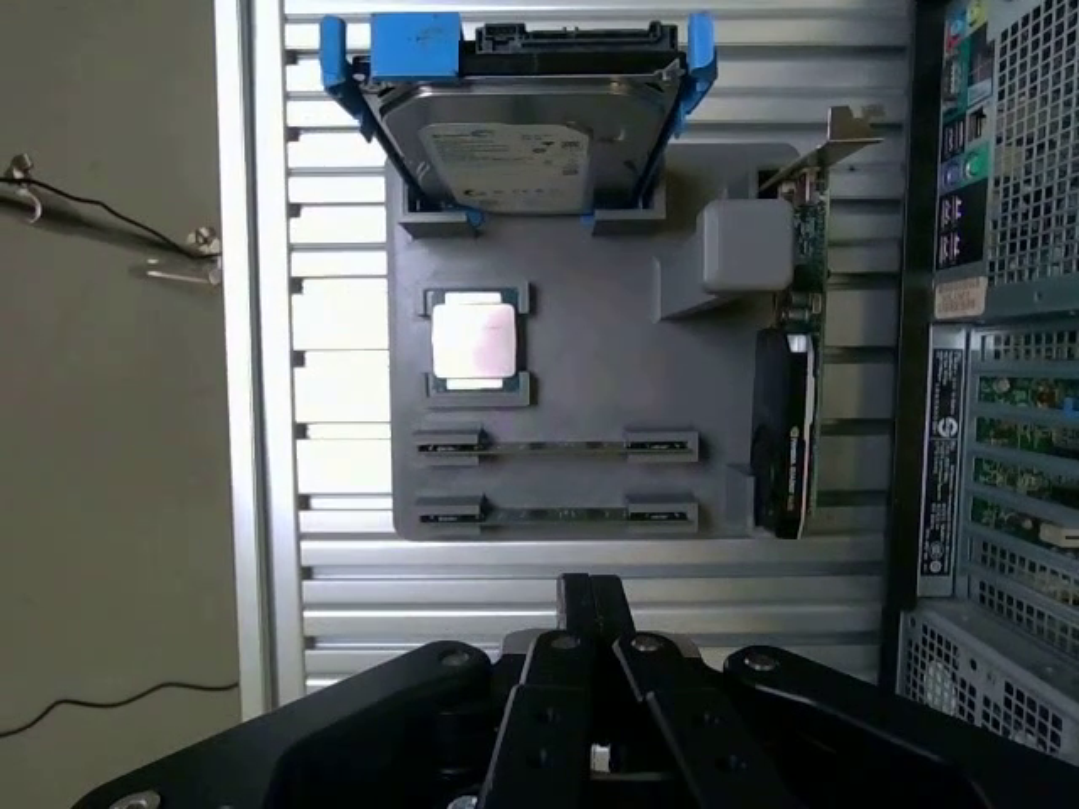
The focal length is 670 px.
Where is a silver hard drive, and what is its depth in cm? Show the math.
Position in the image: (531, 144)
Opposite edges: (351, 111), (683, 117)
Span in the image = √((683 − 351)² + (117 − 111)²) = 332 px
Real span ≈ 11.0 cm
Depth = focal length × real span / span in the image = 670 × 11.0 / 332 = 22.2 cm
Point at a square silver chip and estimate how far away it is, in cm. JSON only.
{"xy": [474, 341], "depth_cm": 33.8}
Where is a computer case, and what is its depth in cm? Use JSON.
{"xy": [993, 337], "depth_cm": 32.1}
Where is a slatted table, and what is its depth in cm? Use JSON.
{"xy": [336, 590], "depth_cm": 37.1}
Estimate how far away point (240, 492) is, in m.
0.367
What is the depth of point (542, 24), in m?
0.353
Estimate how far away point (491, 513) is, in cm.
35.7
